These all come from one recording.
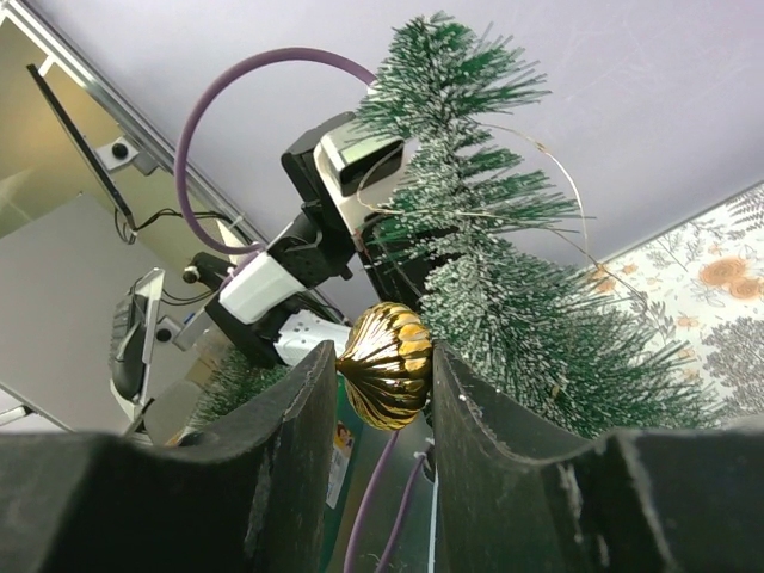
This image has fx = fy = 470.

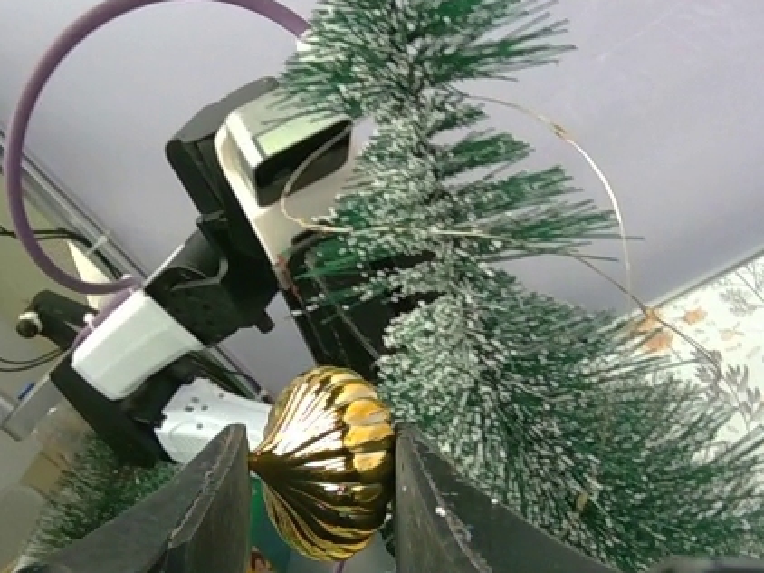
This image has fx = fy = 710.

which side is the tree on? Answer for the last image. right
